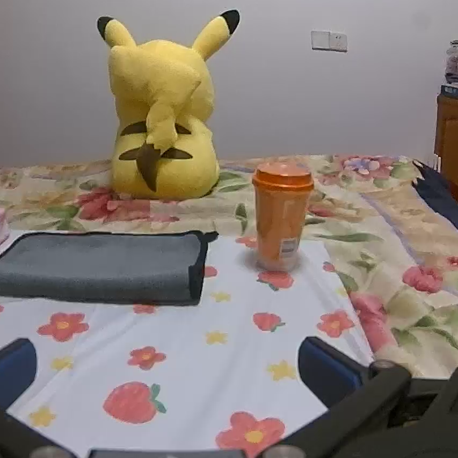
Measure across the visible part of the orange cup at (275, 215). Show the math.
Real size ≈ 6.4 cm
Edges: (256, 217), (304, 214)
Size in pixels = √((304 − 256)² + (217 − 214)²) = 48 px
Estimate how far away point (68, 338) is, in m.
0.402
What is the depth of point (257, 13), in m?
1.518
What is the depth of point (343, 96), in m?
1.623
